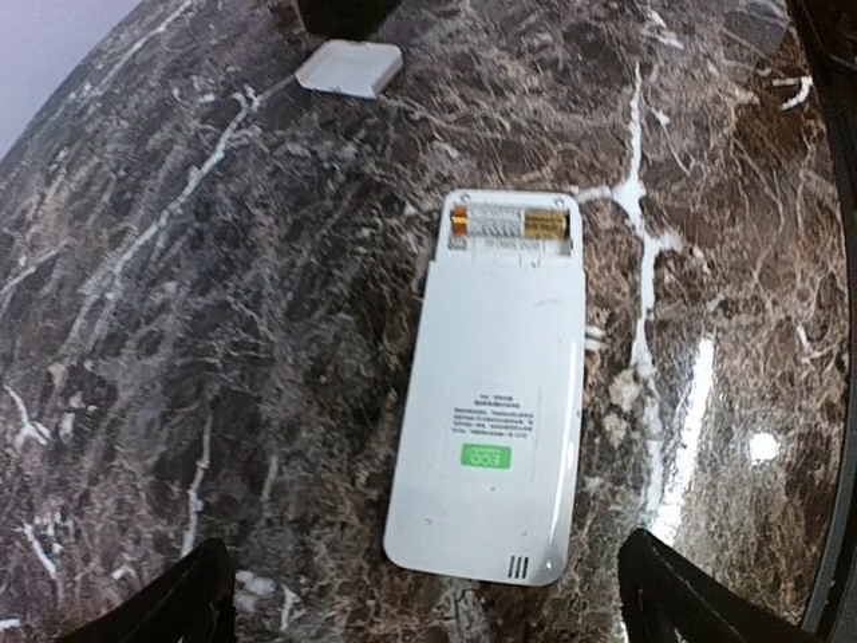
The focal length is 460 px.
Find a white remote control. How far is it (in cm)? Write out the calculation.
Pixel: (489, 429)
Endpoints: (411, 373), (581, 395)
Size in pixels = √((581 − 411)² + (395 − 373)²) = 171 px
Actual size ≈ 5.4 cm
Depth = focal length × actual size / size in pixels = 460 × 5.4 / 171 = 14.5 cm
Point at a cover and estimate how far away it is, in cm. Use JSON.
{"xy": [348, 66], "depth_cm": 23.2}
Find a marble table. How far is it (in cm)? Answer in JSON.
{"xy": [200, 334], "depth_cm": 18.9}
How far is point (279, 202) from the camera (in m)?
0.209
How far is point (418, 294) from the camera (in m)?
0.176
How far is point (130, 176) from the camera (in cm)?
25.0
